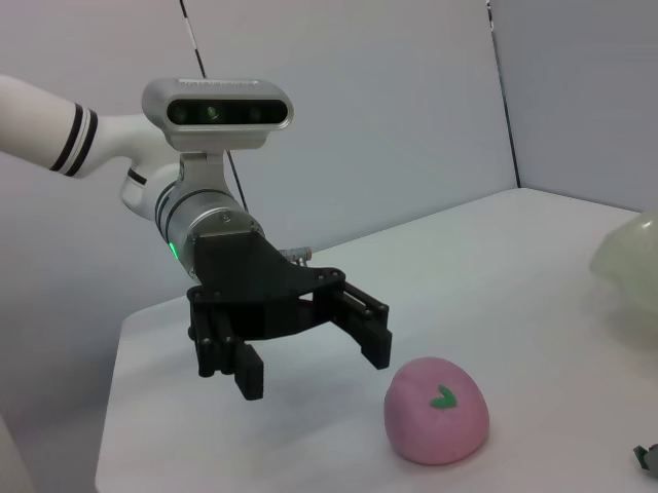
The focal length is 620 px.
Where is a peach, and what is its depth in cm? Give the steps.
Pixel: (437, 411)
Endpoints: (432, 358), (440, 466)
Apparent size = sqrt((440 - 432)^2 + (466 - 358)^2) = 108 px
Actual size: about 6.7 cm
Depth = focal length * actual size / apparent size = 620 * 6.7 / 108 = 38.5 cm
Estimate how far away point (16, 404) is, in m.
0.82
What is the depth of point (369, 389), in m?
0.48
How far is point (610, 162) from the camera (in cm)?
71.4
